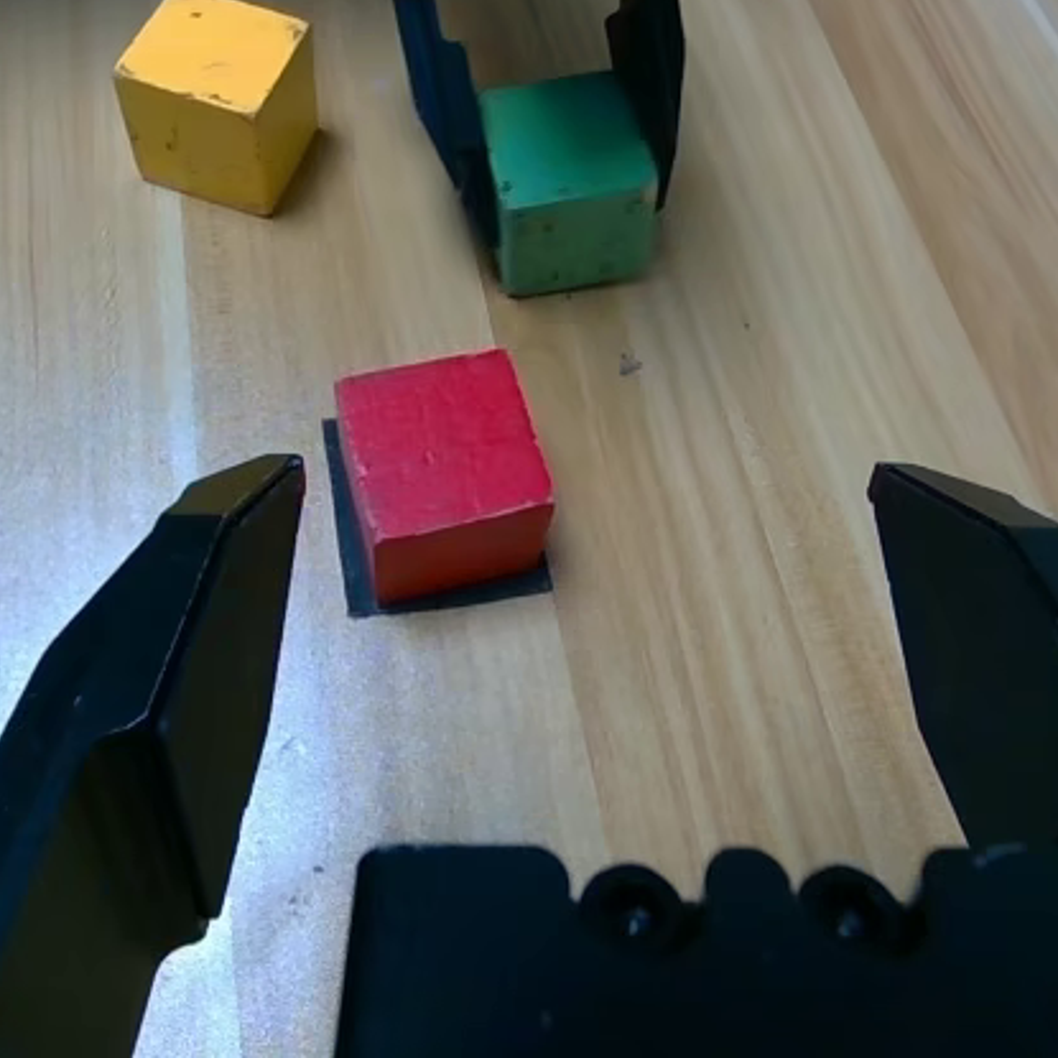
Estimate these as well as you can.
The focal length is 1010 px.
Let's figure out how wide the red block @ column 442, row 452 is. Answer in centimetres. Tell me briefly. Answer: That'd be about 4.2 cm.
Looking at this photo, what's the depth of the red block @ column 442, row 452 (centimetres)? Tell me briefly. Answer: Roughly 22.2 cm.
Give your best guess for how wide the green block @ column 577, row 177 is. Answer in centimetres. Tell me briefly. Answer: About 4.2 cm.
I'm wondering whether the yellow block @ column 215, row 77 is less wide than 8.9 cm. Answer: yes
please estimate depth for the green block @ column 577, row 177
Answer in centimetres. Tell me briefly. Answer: I'd say 26.1 cm.
